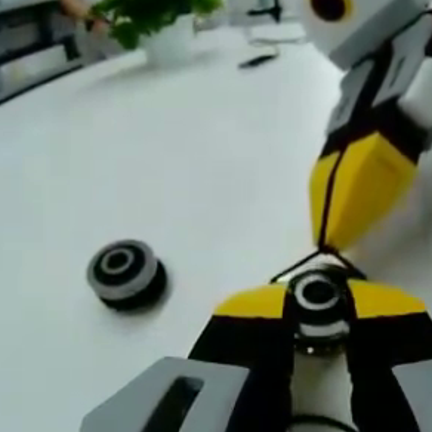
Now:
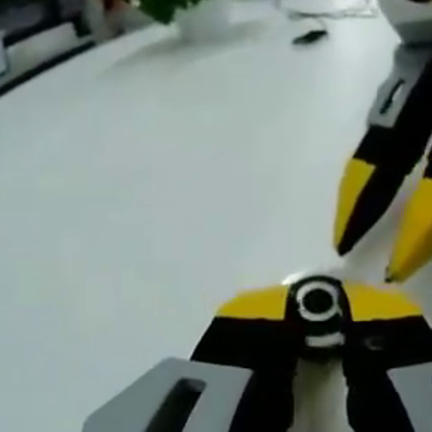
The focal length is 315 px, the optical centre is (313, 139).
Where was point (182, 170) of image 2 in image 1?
[96, 171]
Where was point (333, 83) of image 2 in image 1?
[252, 101]
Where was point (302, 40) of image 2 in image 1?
[248, 65]
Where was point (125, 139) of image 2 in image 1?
[67, 147]
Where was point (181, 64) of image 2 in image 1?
[137, 87]
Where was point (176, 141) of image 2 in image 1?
[102, 149]
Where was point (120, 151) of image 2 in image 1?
[61, 156]
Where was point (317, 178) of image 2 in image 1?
[188, 178]
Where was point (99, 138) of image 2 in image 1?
[51, 146]
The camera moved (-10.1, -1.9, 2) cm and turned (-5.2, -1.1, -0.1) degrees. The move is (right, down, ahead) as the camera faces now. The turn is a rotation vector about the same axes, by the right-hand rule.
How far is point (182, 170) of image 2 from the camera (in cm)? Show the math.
Match in image 1: (96, 171)
Lens distortion: too large to triangulate
Estimated depth: about 24.0 cm
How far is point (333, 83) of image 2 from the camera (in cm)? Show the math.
Match in image 1: (252, 101)
Lens distortion: small
With the camera's turn undone = (252, 101) rotated by (5.2, 1.1, 0.1) degrees = (257, 72)
Disparity in x = 257 - 333 = -76 px
Pixels from centre = 257 - 313 = -56 px
Depth = (focal length * move right - pixels from centre * move ahead) / disparity = (315 * (-10.1) - (-56) * 2) / (-76) = (-3181.5 - (-112)) / (-76) = -3069.5 / (-76) = 40.4 cm
